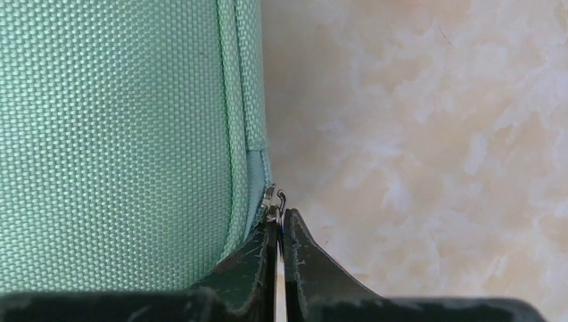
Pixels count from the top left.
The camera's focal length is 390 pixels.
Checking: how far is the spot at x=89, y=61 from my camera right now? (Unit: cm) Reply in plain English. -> The spot at x=89, y=61 sits about 11.0 cm away.
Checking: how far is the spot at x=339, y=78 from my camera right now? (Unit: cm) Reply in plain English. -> The spot at x=339, y=78 sits about 20.8 cm away.
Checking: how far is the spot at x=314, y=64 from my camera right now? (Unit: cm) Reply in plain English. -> The spot at x=314, y=64 sits about 20.4 cm away.
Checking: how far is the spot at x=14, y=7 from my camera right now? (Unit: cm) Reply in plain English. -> The spot at x=14, y=7 sits about 10.6 cm away.
